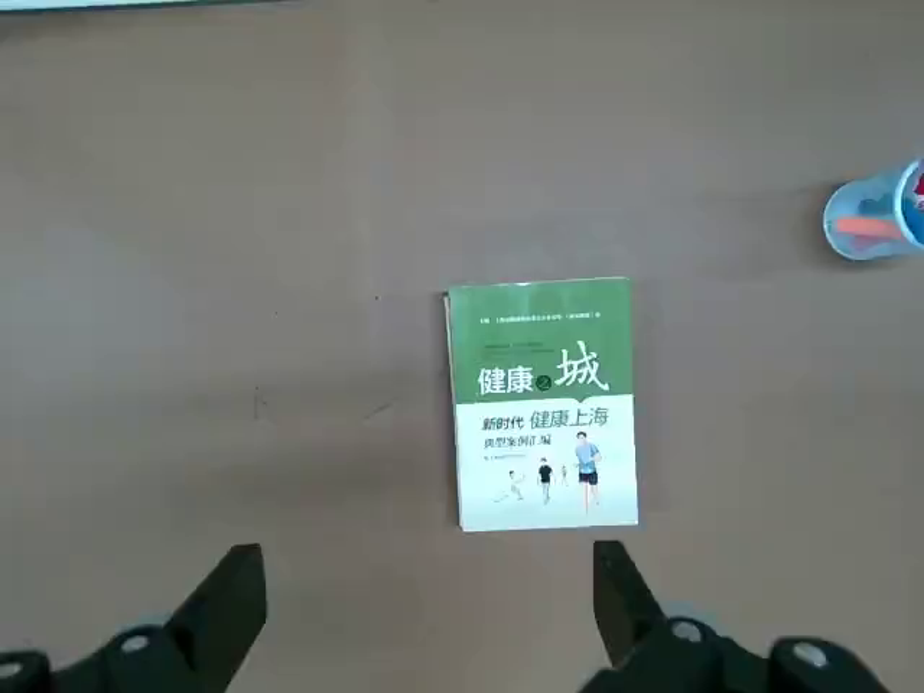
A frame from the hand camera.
1. Operator question: how far should I jog the arm left/right and up/down to center on the book at (540, 350)? A rough figure will do. Answer in a sentence.
Centering the claw on the book at (540, 350) means moving it 3 inches right and 0 inches up.
2. The book at (540, 350): how far in front of the fingers, along the direction the hand points? A rough figure will do. Answer in a sentence.
Along the tool axis, the book at (540, 350) sits beyond the tool tip by 15 inches.
